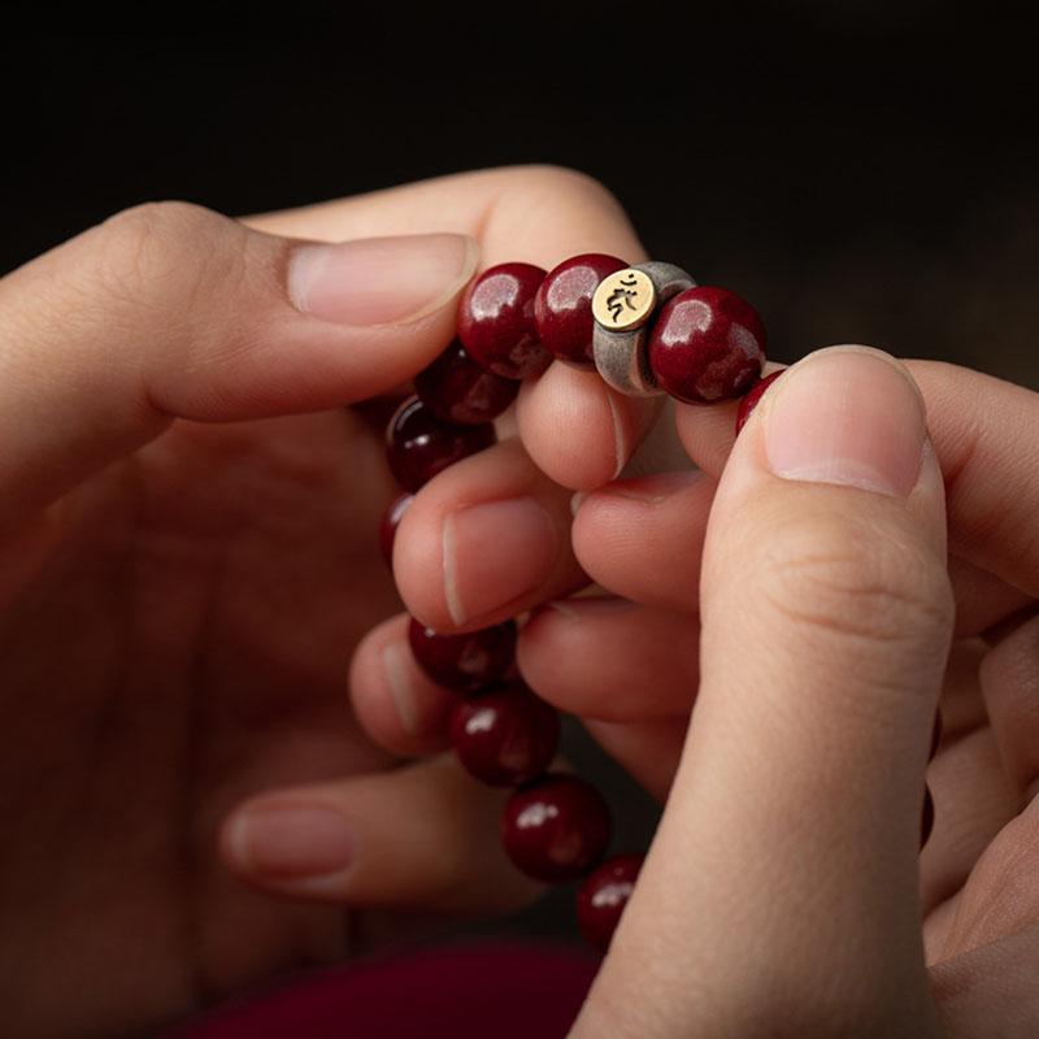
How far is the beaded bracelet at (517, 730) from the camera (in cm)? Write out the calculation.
Edges: (683, 269), (516, 868)
Actual size ≈ 5.8 cm
Apparent size = √((683 - 516)² + (868 - 269)²) = 622 px
Focal length ≈ 2070 px
Depth = focal length · actual size / apparent size = 2070 · 5.8 / 622 = 19.3 cm
